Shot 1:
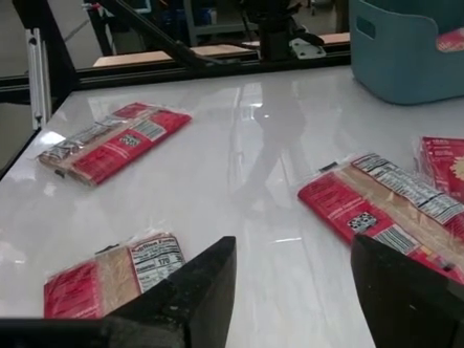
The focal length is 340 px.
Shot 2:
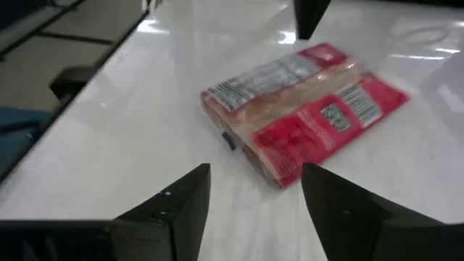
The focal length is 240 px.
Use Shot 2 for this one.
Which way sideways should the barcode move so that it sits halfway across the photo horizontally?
left
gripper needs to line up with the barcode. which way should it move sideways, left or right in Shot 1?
right
